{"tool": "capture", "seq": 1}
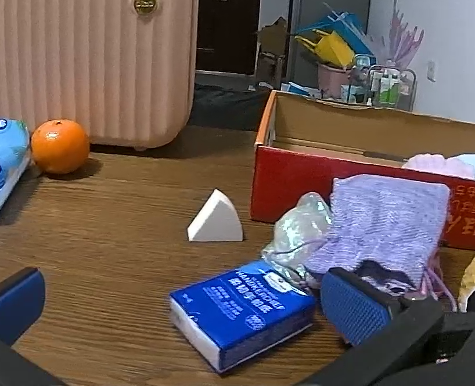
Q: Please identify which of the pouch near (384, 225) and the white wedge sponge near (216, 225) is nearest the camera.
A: pouch
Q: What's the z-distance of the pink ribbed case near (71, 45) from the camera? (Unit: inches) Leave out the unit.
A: 17.3
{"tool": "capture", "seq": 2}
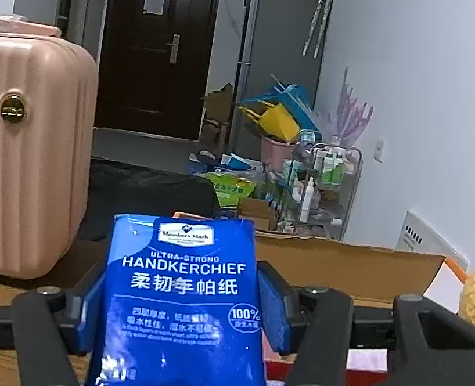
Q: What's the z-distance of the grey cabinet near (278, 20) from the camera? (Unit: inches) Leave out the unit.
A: 110.3
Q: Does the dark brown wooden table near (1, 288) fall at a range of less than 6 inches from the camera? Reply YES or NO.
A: NO
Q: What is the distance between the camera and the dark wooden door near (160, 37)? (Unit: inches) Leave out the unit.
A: 173.0
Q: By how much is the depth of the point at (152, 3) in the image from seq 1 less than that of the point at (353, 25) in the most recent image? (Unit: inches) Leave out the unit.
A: 75.0
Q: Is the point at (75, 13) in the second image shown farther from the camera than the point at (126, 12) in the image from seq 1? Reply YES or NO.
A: YES
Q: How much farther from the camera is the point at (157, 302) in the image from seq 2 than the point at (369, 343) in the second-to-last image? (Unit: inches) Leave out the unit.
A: 1.8
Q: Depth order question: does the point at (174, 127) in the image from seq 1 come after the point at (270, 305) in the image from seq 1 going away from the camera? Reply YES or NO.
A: YES
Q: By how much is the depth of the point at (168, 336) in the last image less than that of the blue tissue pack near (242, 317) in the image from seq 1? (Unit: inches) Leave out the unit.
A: 4.8
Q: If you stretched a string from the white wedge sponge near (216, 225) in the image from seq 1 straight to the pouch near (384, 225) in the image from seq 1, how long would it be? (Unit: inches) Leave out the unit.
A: 5.6
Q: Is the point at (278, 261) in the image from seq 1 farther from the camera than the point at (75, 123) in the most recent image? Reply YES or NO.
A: NO
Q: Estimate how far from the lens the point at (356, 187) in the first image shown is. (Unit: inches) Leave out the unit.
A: 11.3
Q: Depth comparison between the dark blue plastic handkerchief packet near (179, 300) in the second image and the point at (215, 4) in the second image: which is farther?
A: point at (215, 4) in the second image
